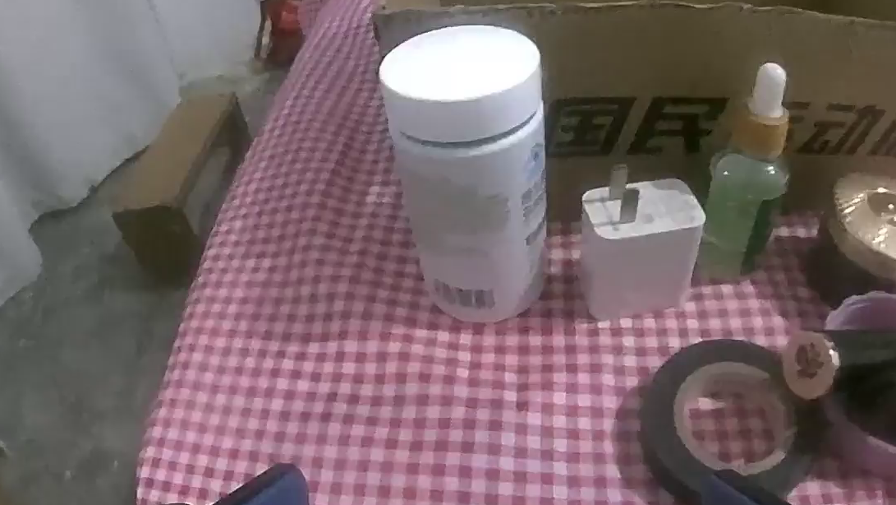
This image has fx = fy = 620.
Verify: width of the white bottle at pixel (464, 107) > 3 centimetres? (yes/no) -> Yes.
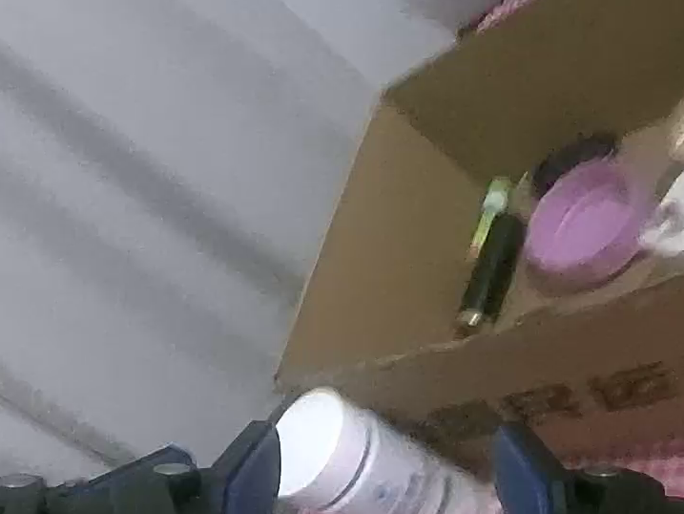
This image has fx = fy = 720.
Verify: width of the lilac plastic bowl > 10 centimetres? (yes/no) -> No.
